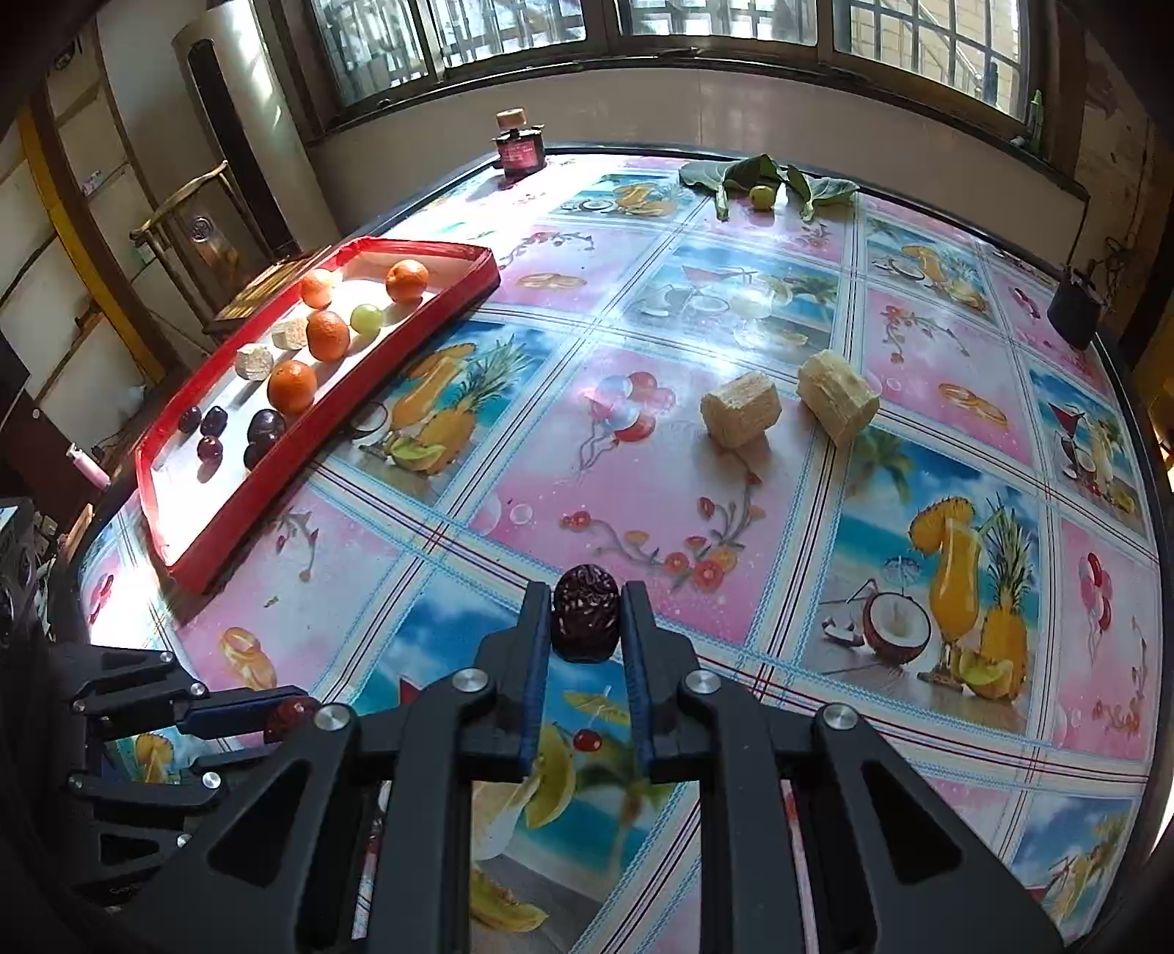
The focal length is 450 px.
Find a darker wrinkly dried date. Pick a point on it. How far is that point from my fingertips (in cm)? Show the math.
Where the fingertips would meet: pixel (586, 607), depth ≈ 12.9 cm
Darker wrinkly dried date: pixel (585, 611), depth ≈ 11.5 cm
Forward = object depth - fingertip depth = 11.5 - 12.9 = -1.4 cm
Right of the fingertips ≈ 0.0 cm
Down from the fingertips ≈ -0.3 cm
Total distance = √(forward² + right² + down²) = √((-1.4)² + 0.0² + (-0.3)²) = 1.4 cm
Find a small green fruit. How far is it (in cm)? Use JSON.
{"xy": [761, 195], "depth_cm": 32.9}
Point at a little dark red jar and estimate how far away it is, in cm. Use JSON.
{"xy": [519, 151], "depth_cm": 44.6}
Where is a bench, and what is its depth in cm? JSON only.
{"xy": [229, 267], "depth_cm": 112.5}
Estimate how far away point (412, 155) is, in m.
1.248
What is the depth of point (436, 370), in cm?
26.0
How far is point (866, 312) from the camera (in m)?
0.243
